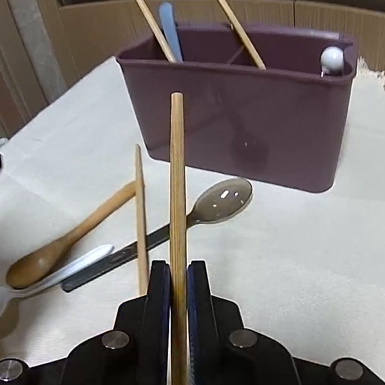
Order the wooden chopstick at x=177, y=191 and the wooden spoon at x=72, y=242 by distance to the camera: which is closest?
(1) the wooden chopstick (2) the wooden spoon
1
Hey, how wide's the purple divided caddy at x=247, y=124?
(1) 0.214 m (2) 0.115 m (3) 0.399 m
2
What is the direct line distance between the wooden chopstick at x=177, y=191 and the wooden spoon at x=72, y=242?
(1) 0.168 m (2) 0.083 m
1
Which of these is closer to the viewer: the white cloth at x=376, y=248 or the white spoon at x=61, y=277?
(1) the white spoon (2) the white cloth
2
